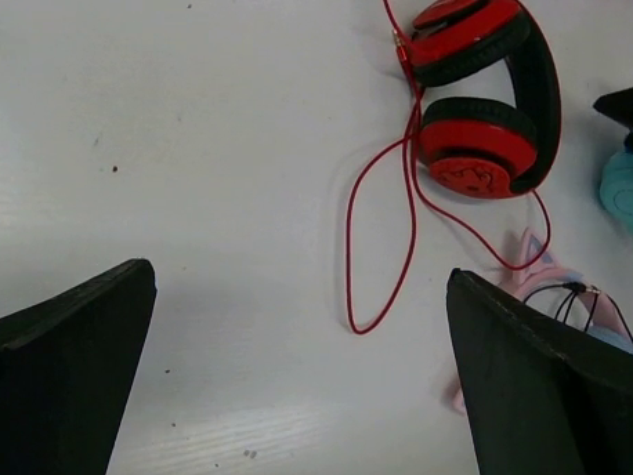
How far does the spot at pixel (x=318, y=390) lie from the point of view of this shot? 37.8 centimetres
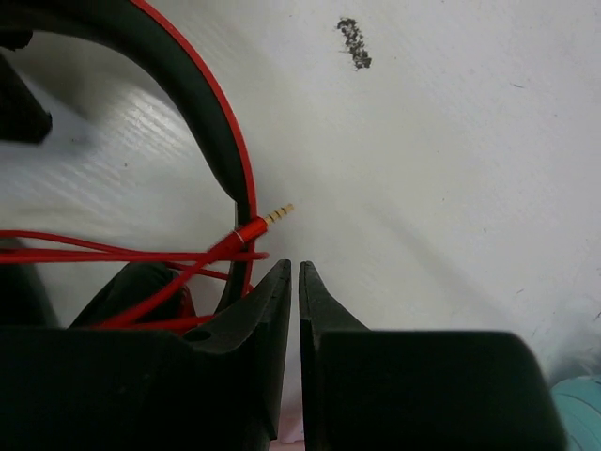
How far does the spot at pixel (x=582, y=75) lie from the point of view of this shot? 25.1 centimetres
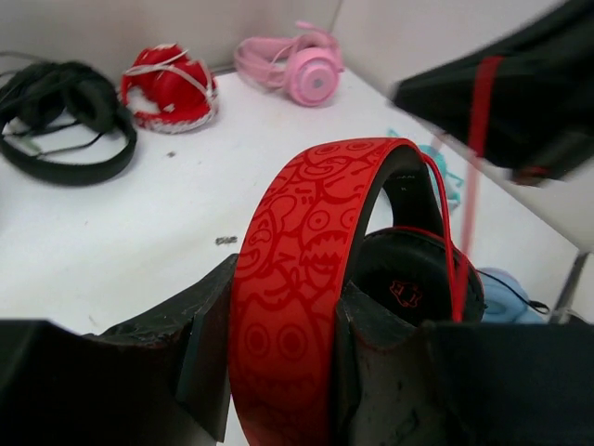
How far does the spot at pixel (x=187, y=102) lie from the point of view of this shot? 55.3 centimetres
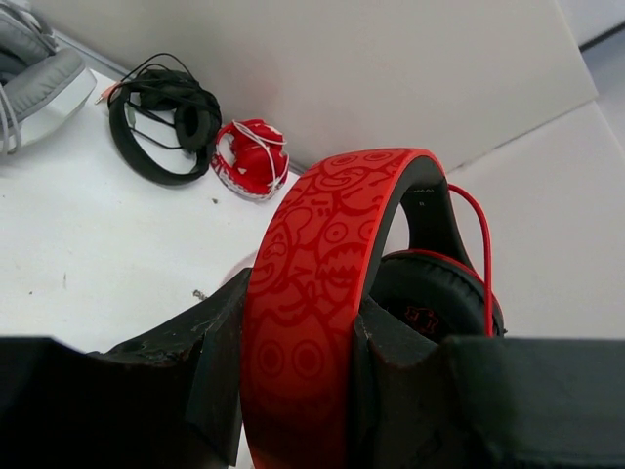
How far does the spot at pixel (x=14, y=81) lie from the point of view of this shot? 38.0 centimetres
